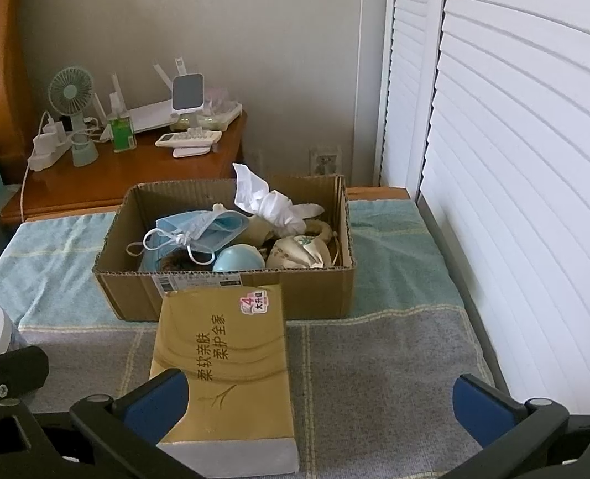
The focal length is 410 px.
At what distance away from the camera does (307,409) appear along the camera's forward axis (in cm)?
28.8

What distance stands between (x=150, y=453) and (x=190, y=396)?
0.603 ft

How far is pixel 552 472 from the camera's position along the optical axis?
0.167 feet

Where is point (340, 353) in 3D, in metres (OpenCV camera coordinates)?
(0.037, 0.092, 0.325)

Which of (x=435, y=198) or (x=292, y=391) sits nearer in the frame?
(x=292, y=391)

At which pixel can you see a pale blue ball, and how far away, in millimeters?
[238, 259], 350 millimeters

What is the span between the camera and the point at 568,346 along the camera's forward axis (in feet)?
0.719

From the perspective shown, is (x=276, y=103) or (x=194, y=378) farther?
(x=276, y=103)

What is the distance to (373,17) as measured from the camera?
2.760 ft

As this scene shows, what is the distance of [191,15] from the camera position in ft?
2.777

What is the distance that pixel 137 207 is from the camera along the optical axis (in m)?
0.429

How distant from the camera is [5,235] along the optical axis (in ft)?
2.343

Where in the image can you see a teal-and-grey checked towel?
(381, 371)

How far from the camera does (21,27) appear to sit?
2.593 feet

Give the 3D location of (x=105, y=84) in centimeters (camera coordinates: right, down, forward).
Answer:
(-48.3, -40.2, 92.3)

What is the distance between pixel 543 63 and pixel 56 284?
514 millimetres

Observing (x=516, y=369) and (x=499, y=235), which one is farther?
(x=499, y=235)

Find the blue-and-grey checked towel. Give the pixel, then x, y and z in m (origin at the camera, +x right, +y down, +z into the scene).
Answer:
(381, 343), at (0.071, 0.086, 0.327)

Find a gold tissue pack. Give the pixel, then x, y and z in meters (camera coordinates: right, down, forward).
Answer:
(223, 371), at (-0.046, 0.083, 0.250)

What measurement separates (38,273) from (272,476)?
1.223ft

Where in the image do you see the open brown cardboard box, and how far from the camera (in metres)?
(319, 293), 0.337 metres

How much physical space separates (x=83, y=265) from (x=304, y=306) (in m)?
0.275

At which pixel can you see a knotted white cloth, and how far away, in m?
(270, 203), 0.388 m
